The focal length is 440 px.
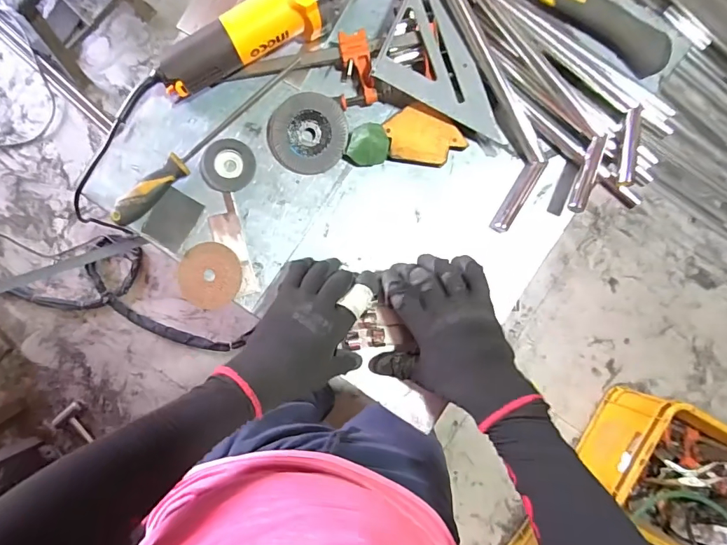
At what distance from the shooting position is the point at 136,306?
1.392 meters

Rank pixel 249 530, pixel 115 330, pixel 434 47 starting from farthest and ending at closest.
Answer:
pixel 115 330 > pixel 434 47 > pixel 249 530

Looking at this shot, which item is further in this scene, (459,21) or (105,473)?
(459,21)

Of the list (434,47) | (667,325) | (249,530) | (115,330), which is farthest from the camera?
(667,325)

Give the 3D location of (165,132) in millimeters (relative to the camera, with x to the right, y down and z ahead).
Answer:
(-263, -183, 551)

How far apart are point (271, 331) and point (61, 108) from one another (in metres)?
1.474

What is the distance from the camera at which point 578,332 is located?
1.525 m

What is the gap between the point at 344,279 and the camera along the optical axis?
1.659 feet

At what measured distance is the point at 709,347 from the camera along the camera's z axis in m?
1.579

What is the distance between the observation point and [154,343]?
1.378m

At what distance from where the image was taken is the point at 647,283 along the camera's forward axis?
1.559 meters

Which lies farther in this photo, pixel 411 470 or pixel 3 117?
pixel 3 117

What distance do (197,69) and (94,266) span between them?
1115 millimetres

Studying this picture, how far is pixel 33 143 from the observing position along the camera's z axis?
139.4 centimetres

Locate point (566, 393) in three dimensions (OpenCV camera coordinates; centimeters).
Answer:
(62.4, 38.2, 143.4)

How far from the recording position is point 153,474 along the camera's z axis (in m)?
0.366

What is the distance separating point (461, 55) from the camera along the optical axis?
21.85 inches

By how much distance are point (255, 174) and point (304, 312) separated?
0.686 ft

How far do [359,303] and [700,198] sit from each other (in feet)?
5.064

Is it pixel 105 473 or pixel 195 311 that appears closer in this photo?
pixel 105 473

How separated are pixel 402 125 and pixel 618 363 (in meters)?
1.330

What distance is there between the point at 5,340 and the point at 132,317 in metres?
0.436

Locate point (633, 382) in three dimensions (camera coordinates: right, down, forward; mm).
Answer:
(871, 366, 1530)
